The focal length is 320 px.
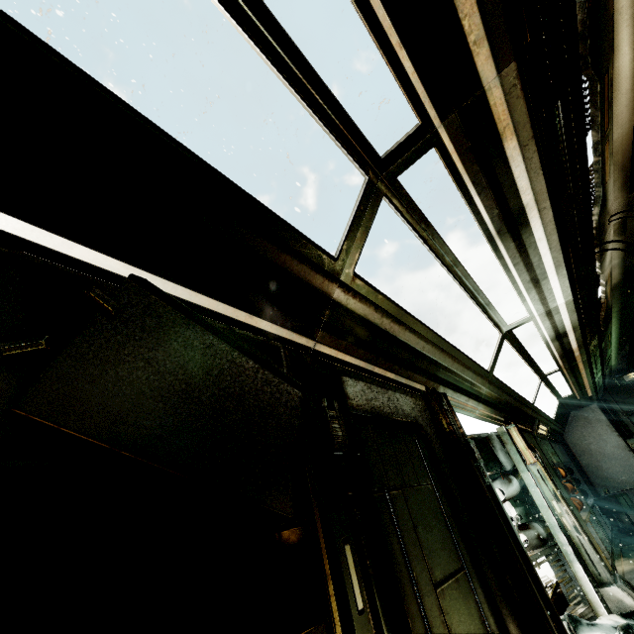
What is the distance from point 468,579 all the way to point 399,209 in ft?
8.37

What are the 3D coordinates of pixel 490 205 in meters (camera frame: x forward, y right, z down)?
(2.56, 1.40, -0.90)

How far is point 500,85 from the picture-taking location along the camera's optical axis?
1819mm

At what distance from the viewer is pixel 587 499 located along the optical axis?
35.8 ft

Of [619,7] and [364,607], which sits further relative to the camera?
[619,7]

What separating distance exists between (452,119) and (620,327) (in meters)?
9.67

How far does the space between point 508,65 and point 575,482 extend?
1130cm

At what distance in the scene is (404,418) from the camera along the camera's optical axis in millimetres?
2584

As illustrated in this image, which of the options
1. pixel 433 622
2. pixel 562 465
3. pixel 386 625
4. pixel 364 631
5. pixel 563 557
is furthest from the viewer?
pixel 562 465

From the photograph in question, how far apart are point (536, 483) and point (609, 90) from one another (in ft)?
18.6

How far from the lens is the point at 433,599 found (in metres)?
1.70

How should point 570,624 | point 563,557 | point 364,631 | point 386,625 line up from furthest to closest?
point 563,557 > point 570,624 > point 386,625 > point 364,631

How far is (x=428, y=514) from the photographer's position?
2127mm

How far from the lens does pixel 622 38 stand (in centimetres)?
237

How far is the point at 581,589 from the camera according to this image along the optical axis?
485cm

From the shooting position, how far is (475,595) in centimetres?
203

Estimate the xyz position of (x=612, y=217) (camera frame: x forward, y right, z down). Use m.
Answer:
(4.08, 3.80, -1.28)

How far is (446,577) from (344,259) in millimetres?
2034

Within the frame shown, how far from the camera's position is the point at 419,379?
3105 mm

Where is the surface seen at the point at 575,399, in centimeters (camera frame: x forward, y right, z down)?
(1021, 831, 266)

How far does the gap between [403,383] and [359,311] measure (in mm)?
1043

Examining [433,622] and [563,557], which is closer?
[433,622]

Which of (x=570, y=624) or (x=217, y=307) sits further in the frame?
(x=570, y=624)
